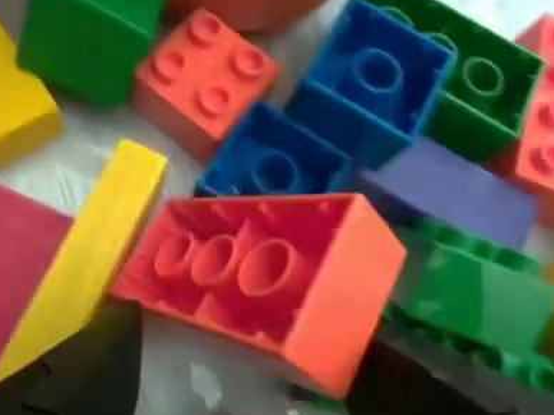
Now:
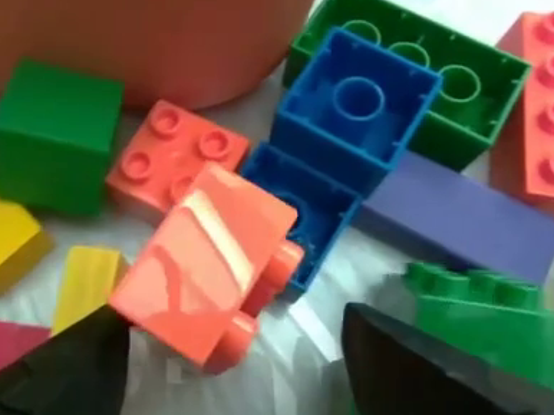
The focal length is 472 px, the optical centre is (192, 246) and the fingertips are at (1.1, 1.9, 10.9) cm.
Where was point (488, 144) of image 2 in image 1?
[512, 135]
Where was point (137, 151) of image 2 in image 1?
[172, 50]
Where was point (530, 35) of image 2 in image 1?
[548, 35]
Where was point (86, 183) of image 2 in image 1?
[118, 68]
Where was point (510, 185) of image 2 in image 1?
[506, 169]
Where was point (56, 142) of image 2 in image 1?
[101, 12]
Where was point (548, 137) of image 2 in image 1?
[545, 129]
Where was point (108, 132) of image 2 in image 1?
[153, 19]
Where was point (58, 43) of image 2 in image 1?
out of view
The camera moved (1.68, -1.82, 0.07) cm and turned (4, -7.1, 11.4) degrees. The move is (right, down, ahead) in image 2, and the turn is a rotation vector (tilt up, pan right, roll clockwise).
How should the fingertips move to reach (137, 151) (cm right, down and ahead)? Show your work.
Same point in image 1: (172, 50)
Lens distortion: small
Without the rotation = (172, 50) rotated by (-4, 7.1, -11.4) degrees = (196, 90)
Disparity in y = 90 - 151 = -61 px
Pixels from centre = 90 - 246 = -156 px
Depth = (focal length * move down - pixels from centre * move ahead) / disparity = (472 * (-1.82) - (-156) * 0.07) / (-61) = (-859.04 - (-10.92)) / (-61) = -848.12 / (-61) = 13.9 cm
Right of the camera = (x - centre x) * depth / focal length = (137 - 192) * 13.9 / 472 = -1.6 cm
Down from the camera = (y - centre y) * depth / focal length = (151 - 246) * 13.9 / 472 = -2.8 cm
Offset = (right, down, depth) - fingertips = (-1.6, -2.8, 13.9) - (1.1, 1.9, 10.9) = (-2.7, -4.7, 3.0) cm
Would the fingertips close on that exact spot? no
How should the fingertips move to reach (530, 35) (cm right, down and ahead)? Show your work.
Same point in image 1: (548, 35)
Lens distortion: small
Without the rotation = (548, 35) rotated by (-4, 7.1, -11.4) degrees = (583, -21)
Disparity in y = -21 - 35 = -56 px
Pixels from centre = -21 - 246 = -267 px
Depth = (focal length * move down - pixels from centre * move ahead) / disparity = (472 * (-1.82) - (-267) * 0.07) / (-56) = (-859.04 - (-18.69)) / (-56) = -840.35 / (-56) = 15.0 cm
Right of the camera: about 10.9 cm
Down from the camera: about -6.8 cm
Offset = (right, down, depth) - fingertips = (10.9, -6.8, 15.0) - (1.1, 1.9, 10.9) = (9.8, -8.7, 4.1) cm
Would the fingertips close on that exact spot? no
